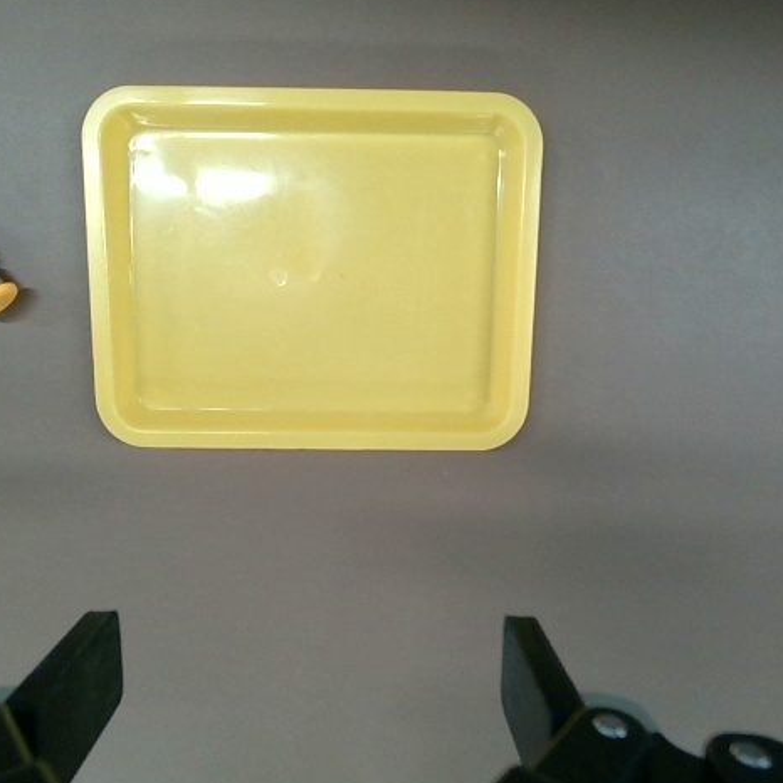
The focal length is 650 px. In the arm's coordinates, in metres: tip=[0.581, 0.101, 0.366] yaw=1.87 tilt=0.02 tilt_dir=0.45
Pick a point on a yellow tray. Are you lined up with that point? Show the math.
Yellow tray: pixel (316, 268)
Going straight down, the gripper lands at: (341, 405)
Error right in the picture ≈ -0.017 m
Error up in the picture ≈ 0.110 m
Picture right, in the arm's axes = (cos(yaw), sin(yaw)) = (cos(1.87), sin(1.87)) = (-0.295, 0.956)
Picture up, in the arm's axes = (-sin(yaw), cos(yaw)) = (-0.956, -0.295)
Move = error right × picture right + error up × picture up = -0.017 × (-0.295, 0.956) + 0.110 × (-0.956, -0.295) = (-0.100, -0.049) m
Target = tip + move = (0.581, 0.101) + (-0.100, -0.049) = (0.481, 0.052) m
Distance to move = √((-0.100)² + (-0.049)²) = 0.111 m
Lined up (within 0.02 m)? 0.111 ≥ 0.02, so no
